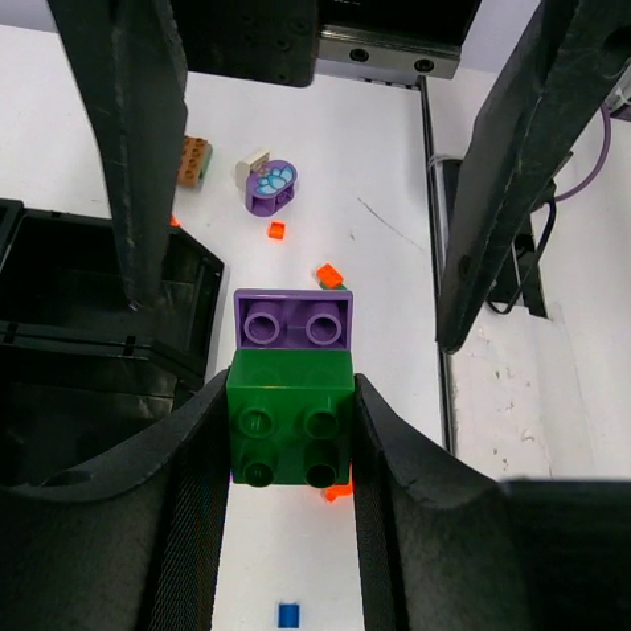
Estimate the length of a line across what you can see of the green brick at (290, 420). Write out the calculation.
Real size ≈ 3.5 cm
Opposite edges: (290, 349), (290, 483)
Apparent size = 483 − 349 = 134 px
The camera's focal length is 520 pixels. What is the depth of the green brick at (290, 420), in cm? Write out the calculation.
Depth = focal length × real size ÷ apparent size = 520 × 3.5 ÷ 134 = 13.6 cm
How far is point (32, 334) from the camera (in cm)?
39.1
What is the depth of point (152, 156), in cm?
13.0
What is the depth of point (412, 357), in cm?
51.5
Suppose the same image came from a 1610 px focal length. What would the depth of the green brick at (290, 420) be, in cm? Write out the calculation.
Depth = focal length × real size ÷ apparent size = 1610 × 3.5 ÷ 134 = 42.1 cm
